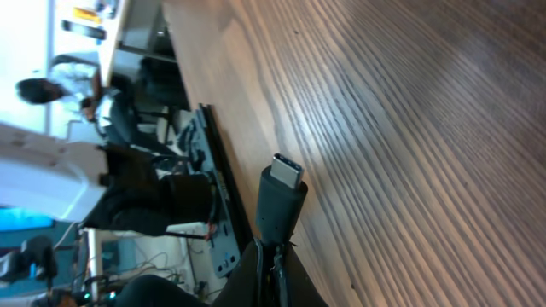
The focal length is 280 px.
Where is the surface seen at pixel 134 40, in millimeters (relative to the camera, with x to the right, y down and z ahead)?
(-965, -798, 1948)

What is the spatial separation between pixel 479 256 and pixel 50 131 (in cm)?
332.5

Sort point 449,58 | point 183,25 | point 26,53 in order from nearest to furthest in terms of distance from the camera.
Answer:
point 449,58
point 183,25
point 26,53

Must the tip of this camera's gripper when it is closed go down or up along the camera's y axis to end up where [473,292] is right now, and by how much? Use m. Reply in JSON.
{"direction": "down", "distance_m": 0.047}

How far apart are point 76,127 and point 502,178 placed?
3.19 meters

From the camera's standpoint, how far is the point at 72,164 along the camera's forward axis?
0.789 feet

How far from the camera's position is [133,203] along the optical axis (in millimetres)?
271

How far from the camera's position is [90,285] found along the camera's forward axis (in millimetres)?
1115

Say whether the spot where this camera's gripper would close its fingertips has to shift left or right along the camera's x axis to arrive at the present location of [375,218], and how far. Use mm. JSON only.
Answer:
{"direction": "right", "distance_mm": 80}

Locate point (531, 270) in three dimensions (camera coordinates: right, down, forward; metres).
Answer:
(0.135, 0.061, 0.142)

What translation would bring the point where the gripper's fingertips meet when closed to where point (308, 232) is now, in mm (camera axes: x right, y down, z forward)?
(36, 41, 167)

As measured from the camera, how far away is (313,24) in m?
0.27

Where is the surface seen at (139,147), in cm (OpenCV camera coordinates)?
(-105.4, -4.0, 222.0)

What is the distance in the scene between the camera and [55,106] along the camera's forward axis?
2.44 metres

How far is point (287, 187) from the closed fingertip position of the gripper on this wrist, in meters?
0.03

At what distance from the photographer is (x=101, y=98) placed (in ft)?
6.99

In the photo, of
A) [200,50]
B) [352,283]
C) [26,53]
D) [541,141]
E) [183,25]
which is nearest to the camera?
[541,141]

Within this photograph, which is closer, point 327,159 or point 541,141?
point 541,141

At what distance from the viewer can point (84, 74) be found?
7.036 ft

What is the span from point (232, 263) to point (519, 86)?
0.29 m

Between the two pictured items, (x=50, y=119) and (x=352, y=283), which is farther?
(x=50, y=119)

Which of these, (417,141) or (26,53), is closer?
(417,141)

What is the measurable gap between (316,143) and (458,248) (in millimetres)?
134

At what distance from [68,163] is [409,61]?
28.8cm

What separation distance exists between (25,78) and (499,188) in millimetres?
2928

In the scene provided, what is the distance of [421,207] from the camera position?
0.18 m

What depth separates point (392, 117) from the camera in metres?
0.20
